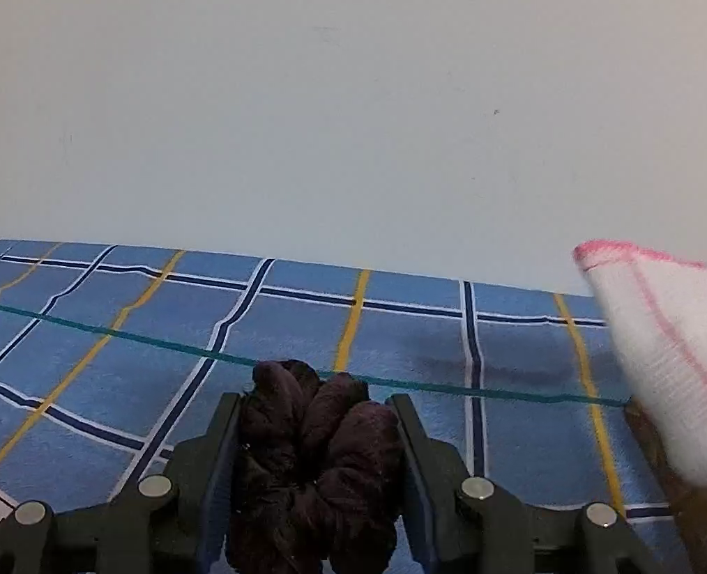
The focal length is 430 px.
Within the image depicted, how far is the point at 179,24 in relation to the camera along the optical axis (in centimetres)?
26.5

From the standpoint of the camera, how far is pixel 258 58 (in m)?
0.274

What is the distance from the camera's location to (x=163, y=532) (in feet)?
0.204

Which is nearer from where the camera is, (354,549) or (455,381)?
(354,549)

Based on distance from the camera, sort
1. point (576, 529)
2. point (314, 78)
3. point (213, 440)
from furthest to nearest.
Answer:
point (314, 78) → point (213, 440) → point (576, 529)

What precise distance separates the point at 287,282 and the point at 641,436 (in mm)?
266

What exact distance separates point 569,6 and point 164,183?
0.348 metres

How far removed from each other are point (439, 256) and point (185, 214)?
214mm

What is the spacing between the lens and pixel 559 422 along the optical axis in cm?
21.1

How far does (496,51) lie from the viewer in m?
0.250

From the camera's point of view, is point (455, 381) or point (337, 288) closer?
point (455, 381)

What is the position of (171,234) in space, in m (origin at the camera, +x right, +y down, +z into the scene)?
(-0.161, -0.047, 0.355)

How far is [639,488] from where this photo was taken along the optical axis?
16.6 centimetres

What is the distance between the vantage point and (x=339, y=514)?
8.4 centimetres

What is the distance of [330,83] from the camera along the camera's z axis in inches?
10.96

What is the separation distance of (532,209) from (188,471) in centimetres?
29.6

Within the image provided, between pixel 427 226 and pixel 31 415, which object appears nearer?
pixel 31 415

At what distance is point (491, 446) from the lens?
0.199 meters

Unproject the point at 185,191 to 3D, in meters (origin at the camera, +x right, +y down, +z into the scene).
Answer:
(-0.139, -0.080, 0.333)

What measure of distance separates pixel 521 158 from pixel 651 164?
11.3cm

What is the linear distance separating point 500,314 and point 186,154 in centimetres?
27.2

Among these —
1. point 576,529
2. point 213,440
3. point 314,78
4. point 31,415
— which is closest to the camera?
point 576,529

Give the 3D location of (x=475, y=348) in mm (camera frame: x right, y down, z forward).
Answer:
(78, 39, 266)
